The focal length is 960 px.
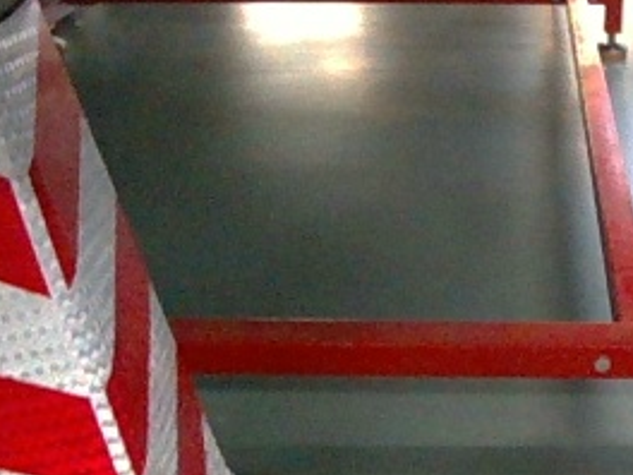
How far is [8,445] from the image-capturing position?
22.84 inches

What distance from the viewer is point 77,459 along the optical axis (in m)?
0.585

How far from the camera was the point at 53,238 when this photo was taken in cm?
55.2

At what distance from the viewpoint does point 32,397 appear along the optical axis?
57.1 centimetres
